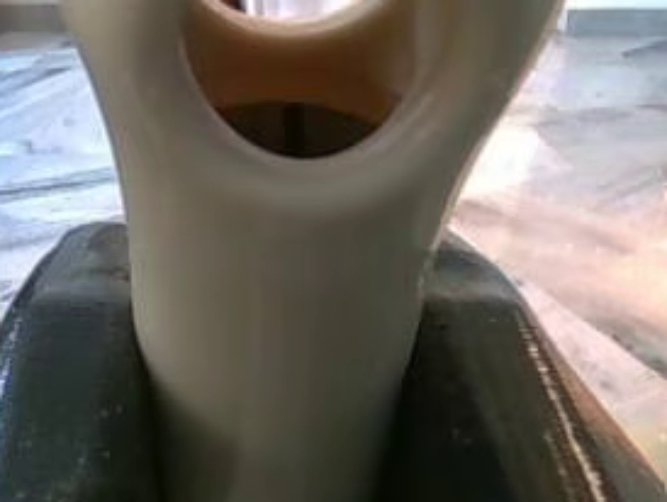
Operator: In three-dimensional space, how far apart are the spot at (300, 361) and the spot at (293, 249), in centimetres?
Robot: 0.9 centimetres.
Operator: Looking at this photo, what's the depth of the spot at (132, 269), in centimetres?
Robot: 7.2 centimetres.
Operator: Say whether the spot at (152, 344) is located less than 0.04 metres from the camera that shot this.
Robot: No.
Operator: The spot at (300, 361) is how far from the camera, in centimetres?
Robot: 6.7 centimetres.
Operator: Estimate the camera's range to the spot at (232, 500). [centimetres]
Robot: 7.6 centimetres.
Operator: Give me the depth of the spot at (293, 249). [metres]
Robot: 0.061 metres.
